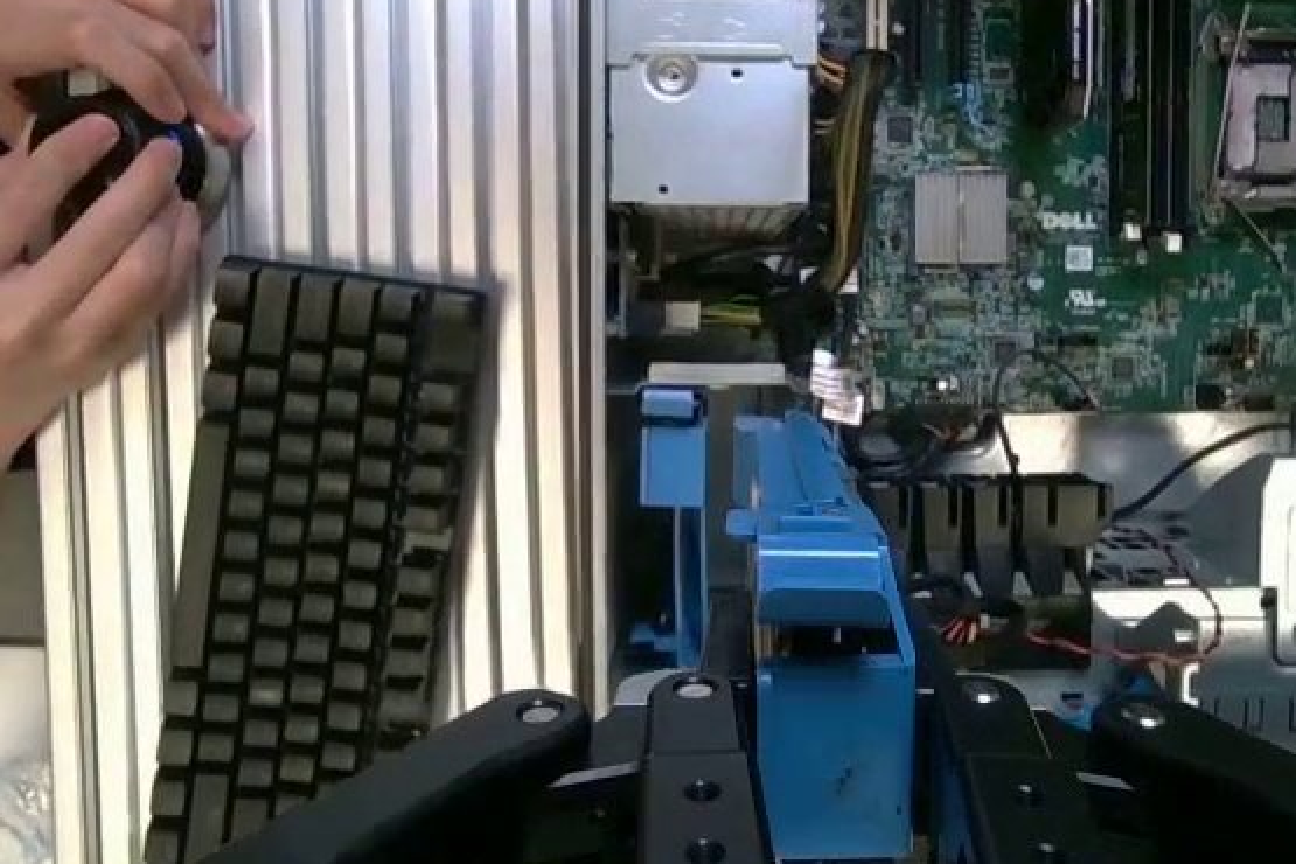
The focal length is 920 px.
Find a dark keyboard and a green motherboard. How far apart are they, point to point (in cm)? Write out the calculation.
Dark keyboard: pixel (330, 458), depth: about 42.8 cm
Green motherboard: pixel (1222, 304), depth: about 45.1 cm
Difference in the image plane: about 43.6 cm
Depth difference = 45.1 - 42.8 = 2.3 cm
Total distance = sqrt(difference in the image plane^2 + depth difference^2) = sqrt(43.6^2 + 2.3^2) = 43.7 cm
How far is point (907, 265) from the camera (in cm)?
44.3
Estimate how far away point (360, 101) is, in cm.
45.2
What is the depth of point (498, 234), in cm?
45.7
